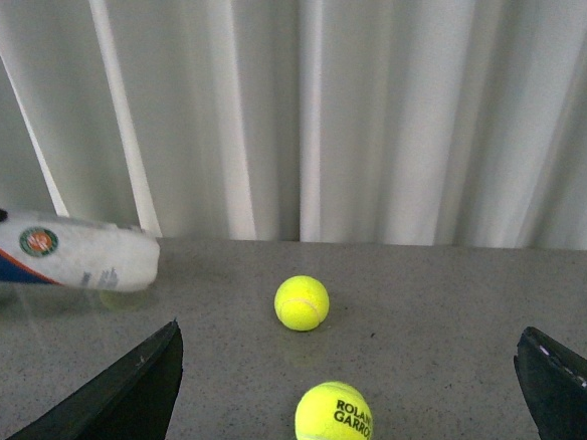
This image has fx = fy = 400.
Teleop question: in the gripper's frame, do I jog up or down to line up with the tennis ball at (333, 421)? down
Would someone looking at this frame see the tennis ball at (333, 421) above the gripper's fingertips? no
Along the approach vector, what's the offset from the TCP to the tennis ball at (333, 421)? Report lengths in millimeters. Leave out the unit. 135
